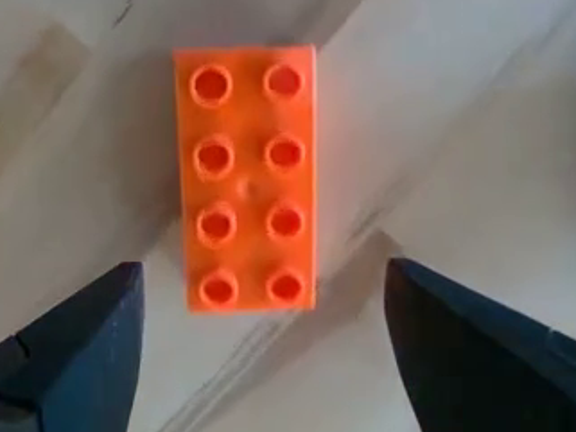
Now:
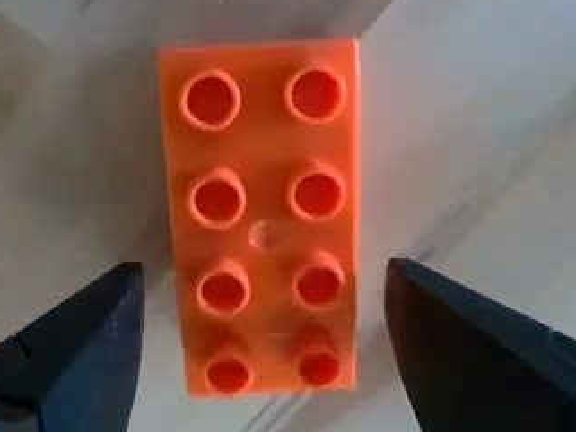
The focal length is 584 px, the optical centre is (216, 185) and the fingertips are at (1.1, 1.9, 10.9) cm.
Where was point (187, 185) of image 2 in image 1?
[192, 146]
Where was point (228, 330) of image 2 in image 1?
[219, 256]
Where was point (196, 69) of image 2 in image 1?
[201, 62]
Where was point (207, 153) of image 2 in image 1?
[207, 123]
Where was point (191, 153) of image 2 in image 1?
[196, 123]
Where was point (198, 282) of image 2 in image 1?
[198, 218]
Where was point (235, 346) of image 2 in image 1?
[224, 269]
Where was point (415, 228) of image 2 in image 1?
[363, 193]
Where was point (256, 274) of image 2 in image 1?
[241, 214]
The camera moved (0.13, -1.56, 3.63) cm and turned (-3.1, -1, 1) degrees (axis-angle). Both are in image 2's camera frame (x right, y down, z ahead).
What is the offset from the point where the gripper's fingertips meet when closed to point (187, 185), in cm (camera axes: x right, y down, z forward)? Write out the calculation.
In image 1: (192, 146)
Lens distortion: small
With the camera's turn undone = (192, 146) rotated by (3.1, 1, -1) degrees = (201, 114)
Shift in y = 114 - 185 = -71 px
Pixels from centre = 114 - 185 = -71 px
Depth = (focal length * move down - pixels from centre * move ahead) / shift = (584 * (-1.56) - (-71) * 3.63) / (-71) = (-911.04 - (-257.73)) / (-71) = -653.31 / (-71) = 9.2 cm
Right of the camera = (x - centre x) * depth / focal length = (187 - 216) * 9.2 / 584 = -0.5 cm
Down from the camera = (y - centre y) * depth / focal length = (185 - 185) * 9.2 / 584 = 0.0 cm
From the fingertips = (right, down, depth) - fingertips = (-0.5, 0.0, 9.2) - (1.1, 1.9, 10.9) = (-1.6, -1.9, -1.7) cm
Between the fingers? no
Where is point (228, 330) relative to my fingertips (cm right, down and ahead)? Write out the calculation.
In image 1: (219, 256)
Lens distortion: small
With the camera's turn undone = (219, 256) rotated by (3.1, 1, -1) degrees = (230, 224)
Shift in y = 224 - 330 = -106 px
Pixels from centre = 224 - 185 = 39 px
Depth = (focal length * move down - pixels from centre * move ahead) / shift = (584 * (-1.56) - 39 * 3.63) / (-106) = (-911.04 - 141.57) / (-106) = -1052.61 / (-106) = 9.9 cm
Right of the camera = (x - centre x) * depth / focal length = (228 - 216) * 9.9 / 584 = 0.2 cm
Down from the camera = (y - centre y) * depth / focal length = (330 - 185) * 9.9 / 584 = 2.5 cm
From the fingertips = (right, down, depth) - fingertips = (0.2, 2.5, 9.9) - (1.1, 1.9, 10.9) = (-0.9, 0.6, -1.0) cm
Between the fingers? yes
